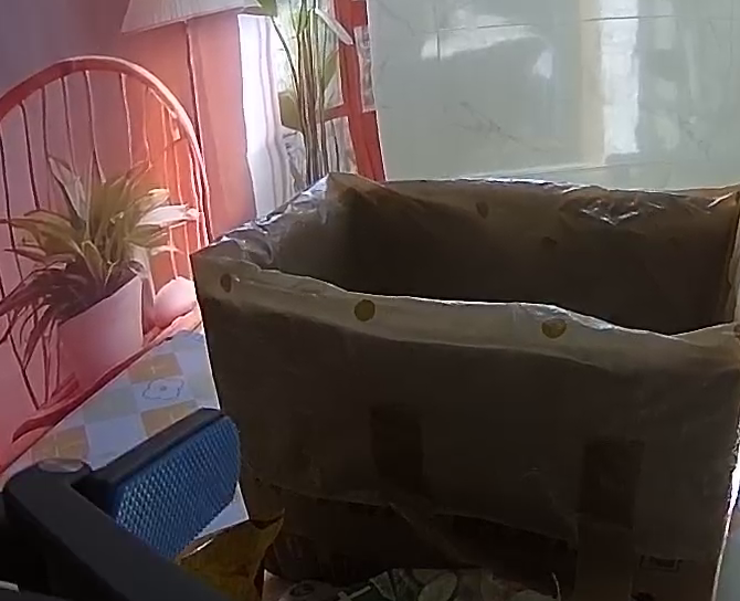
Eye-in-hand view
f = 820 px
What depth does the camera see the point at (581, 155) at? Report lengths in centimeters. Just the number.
157.1
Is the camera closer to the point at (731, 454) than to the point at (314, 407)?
yes
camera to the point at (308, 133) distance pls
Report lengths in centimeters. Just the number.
120.0
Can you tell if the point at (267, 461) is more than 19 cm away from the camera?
yes
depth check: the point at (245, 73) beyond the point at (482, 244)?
yes
